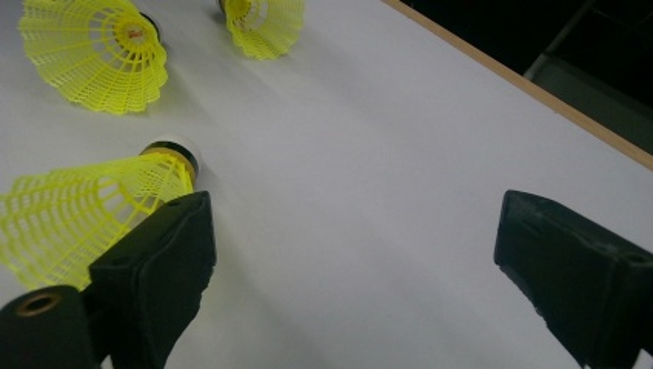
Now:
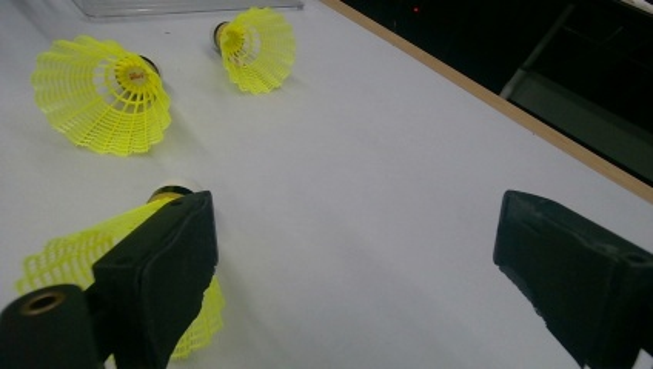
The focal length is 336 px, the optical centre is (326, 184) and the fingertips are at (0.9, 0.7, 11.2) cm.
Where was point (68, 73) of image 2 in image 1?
[61, 24]
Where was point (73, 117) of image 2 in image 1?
[66, 72]
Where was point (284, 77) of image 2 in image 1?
[291, 44]
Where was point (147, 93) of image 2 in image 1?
[145, 52]
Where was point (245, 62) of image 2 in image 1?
[251, 27]
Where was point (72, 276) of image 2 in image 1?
[56, 229]
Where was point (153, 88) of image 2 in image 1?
[151, 46]
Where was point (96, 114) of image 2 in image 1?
[91, 71]
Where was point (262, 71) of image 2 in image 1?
[269, 36]
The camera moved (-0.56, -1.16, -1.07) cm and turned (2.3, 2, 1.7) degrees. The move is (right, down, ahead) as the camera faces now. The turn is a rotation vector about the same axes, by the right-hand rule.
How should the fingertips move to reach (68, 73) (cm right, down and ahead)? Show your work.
In image 1: (61, 24)
Lens distortion: small
Without the rotation = (61, 24) rotated by (-2.3, -2, -1.7) degrees = (42, 44)
Parallax in y = 44 - 73 = -29 px
Pixels from centre = 44 - 184 = -140 px
Depth = (focal length × move down - pixels from centre × move ahead) / parallax = (336 × (-1.16) - (-140) × (-1.07)) / (-29) = (-389.76 - 149.8) / (-29) = -539.56 / (-29) = 18.6 cm
Right of the camera ≈ -14.4 cm
Down from the camera ≈ -6.3 cm
From the fingertips = (right, down, depth) - fingertips = (-14.4, -6.3, 18.6) - (0.9, 0.7, 11.2) = (-15.3, -7.0, 7.4) cm
Would closing now pinch that exact spot? no
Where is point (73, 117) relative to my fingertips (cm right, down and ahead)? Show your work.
In image 1: (66, 72)
Lens distortion: small
Without the rotation = (66, 72) rotated by (-2.3, -2, -1.7) degrees = (47, 92)
Parallax in x = 47 - 73 = -26 px
Pixels from centre = 47 - 326 = -279 px
Depth = (focal length × move right - pixels from centre × move ahead) / parallax = (336 × (-0.56) - (-279) × (-1.07)) / (-26) = (-188.16 - 298.53) / (-26) = -486.69 / (-26) = 18.7 cm
Right of the camera = (x - centre x) × depth / focal length = (73 - 326) × 18.7 / 336 = -14.1 cm
Down from the camera = (y - centre y) × depth / focal length = (117 - 184) × 18.7 / 336 = -3.7 cm
From the fingertips = (right, down, depth) - fingertips = (-14.1, -3.7, 18.7) - (0.9, 0.7, 11.2) = (-15.0, -4.4, 7.5) cm
Would closing now pinch that exact spot? no
